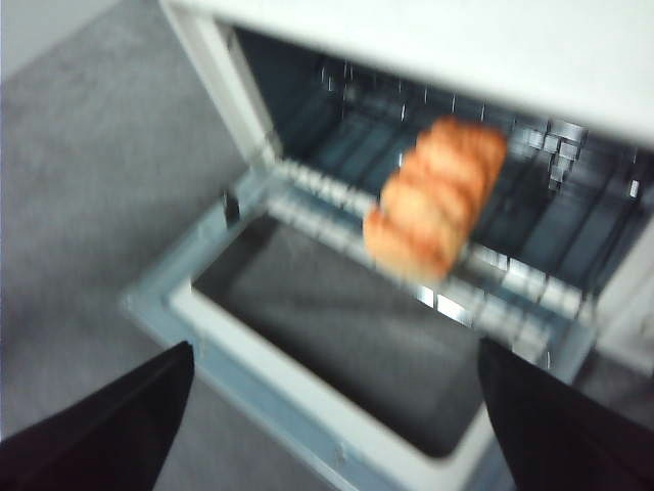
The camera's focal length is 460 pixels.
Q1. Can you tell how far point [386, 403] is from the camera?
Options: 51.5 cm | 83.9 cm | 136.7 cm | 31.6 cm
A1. 31.6 cm

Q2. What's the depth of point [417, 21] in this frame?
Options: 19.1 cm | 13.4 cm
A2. 19.1 cm

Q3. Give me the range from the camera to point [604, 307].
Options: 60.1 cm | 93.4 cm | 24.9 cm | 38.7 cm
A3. 24.9 cm

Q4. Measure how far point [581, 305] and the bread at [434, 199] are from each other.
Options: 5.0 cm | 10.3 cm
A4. 10.3 cm

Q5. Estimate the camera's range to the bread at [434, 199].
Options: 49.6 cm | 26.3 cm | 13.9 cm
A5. 26.3 cm

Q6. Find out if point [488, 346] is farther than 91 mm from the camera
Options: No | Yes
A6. Yes

